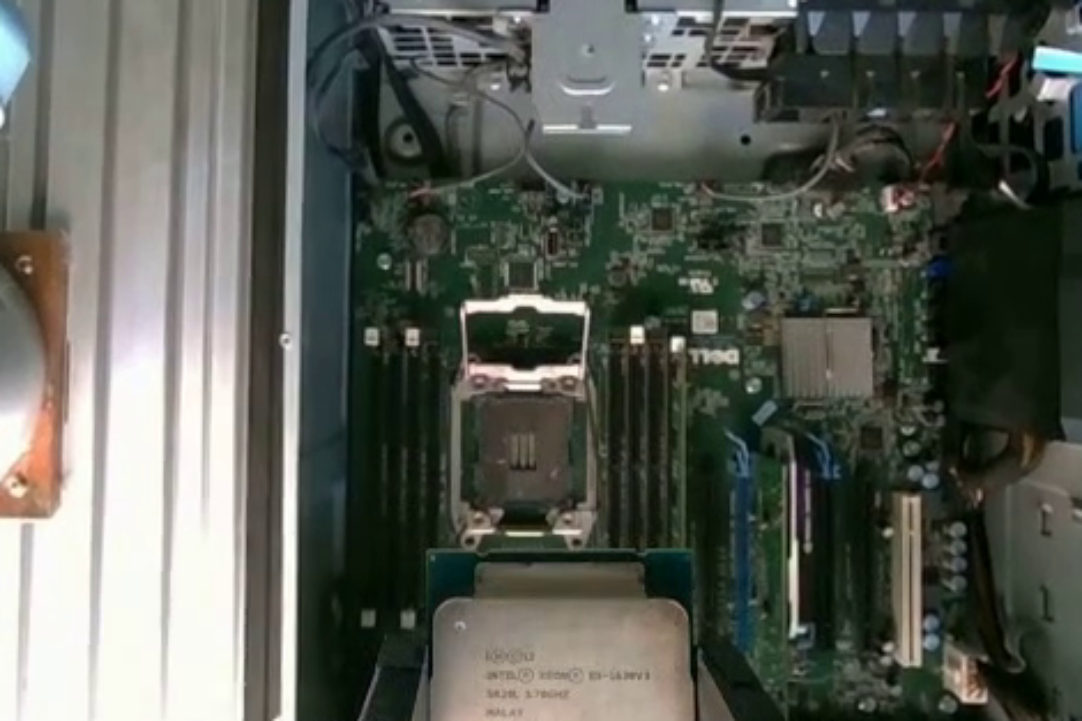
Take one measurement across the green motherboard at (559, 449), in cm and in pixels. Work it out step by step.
True size ≈ 30.5 cm
Endpoints: (351, 445), (936, 457)
Size in the image = √((936 − 351)² + (457 − 445)²) = 585 px
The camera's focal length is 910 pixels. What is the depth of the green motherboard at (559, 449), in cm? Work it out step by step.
Distance from the camera = focal length × true size / size in the image = 910 × 30.5 / 585 = 47.4 cm
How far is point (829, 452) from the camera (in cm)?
47.2
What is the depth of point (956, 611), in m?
0.463
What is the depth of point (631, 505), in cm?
47.3
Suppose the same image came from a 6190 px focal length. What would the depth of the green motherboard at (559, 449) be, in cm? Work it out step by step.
Distance from the camera = focal length × true size / size in the image = 6190 × 30.5 / 585 = 322.7 cm
